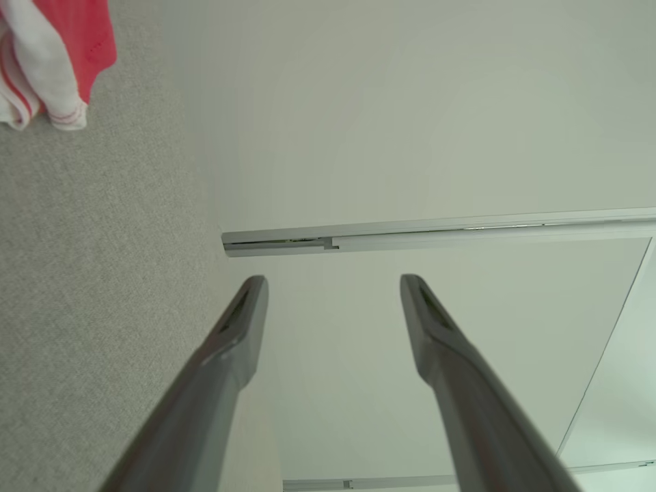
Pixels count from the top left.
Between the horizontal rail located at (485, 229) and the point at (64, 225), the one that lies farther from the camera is the horizontal rail located at (485, 229).
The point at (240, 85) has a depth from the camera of 62.9cm.
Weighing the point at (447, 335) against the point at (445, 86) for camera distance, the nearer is the point at (447, 335).
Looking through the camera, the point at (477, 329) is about 88.6cm away.
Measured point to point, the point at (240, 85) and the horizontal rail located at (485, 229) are 59.8cm apart.
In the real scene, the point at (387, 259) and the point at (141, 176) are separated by 62.0cm, point to point.
